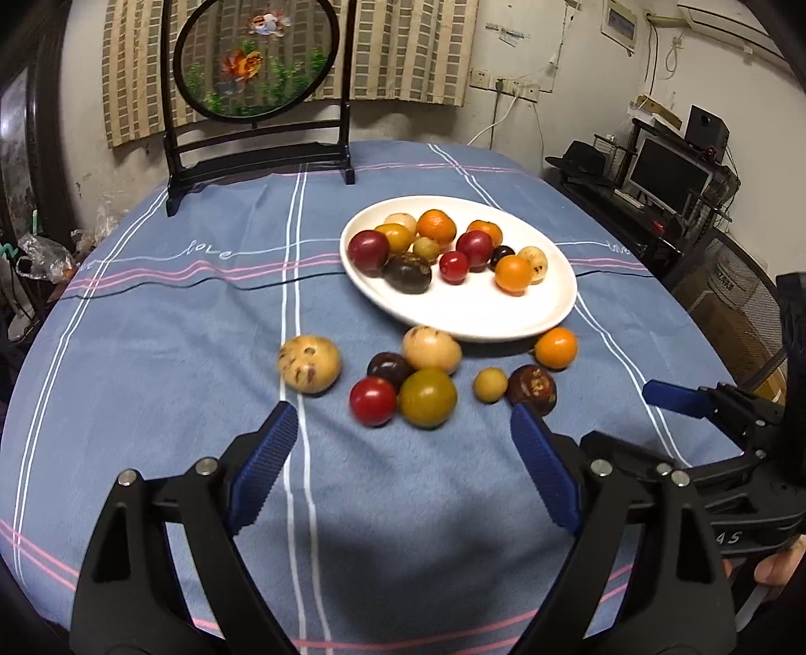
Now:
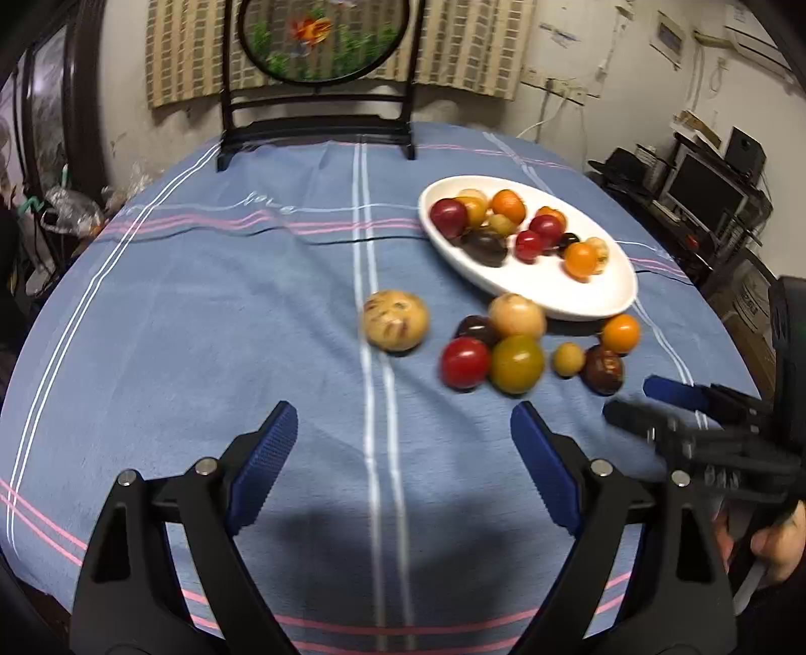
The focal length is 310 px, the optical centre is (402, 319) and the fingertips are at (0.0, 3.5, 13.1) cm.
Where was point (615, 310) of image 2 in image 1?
[548, 324]
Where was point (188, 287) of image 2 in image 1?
[139, 343]
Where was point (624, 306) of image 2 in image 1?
[560, 317]
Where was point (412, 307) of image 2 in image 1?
[320, 351]
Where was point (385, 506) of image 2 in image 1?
[301, 537]
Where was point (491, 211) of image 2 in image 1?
[418, 234]
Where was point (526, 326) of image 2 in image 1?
[434, 359]
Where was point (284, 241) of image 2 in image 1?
[217, 290]
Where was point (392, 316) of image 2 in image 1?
[301, 362]
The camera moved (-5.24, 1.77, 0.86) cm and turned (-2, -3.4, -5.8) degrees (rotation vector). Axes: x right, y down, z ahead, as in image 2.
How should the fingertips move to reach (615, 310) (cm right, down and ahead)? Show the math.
Same point in image 1: (548, 324)
Lens distortion: too large to triangulate
Estimated depth: about 22.3 cm
Right of the camera: about 18.5 cm
Down from the camera: about -0.8 cm
From the fingertips = (right, down, depth) - fingertips = (18.5, -0.8, 22.3) - (0.0, 3.5, 13.1) = (18.5, -4.3, 9.2) cm
Between the fingers? no
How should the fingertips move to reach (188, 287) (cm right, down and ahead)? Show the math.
Same point in image 1: (139, 343)
Lens distortion: too large to triangulate
Estimated depth: about 22.4 cm
Right of the camera: about -18.8 cm
Down from the camera: about -2.8 cm
From the fingertips = (right, down, depth) - fingertips = (-18.8, -2.8, 22.4) - (0.0, 3.5, 13.1) = (-18.8, -6.3, 9.3) cm
Between the fingers? no
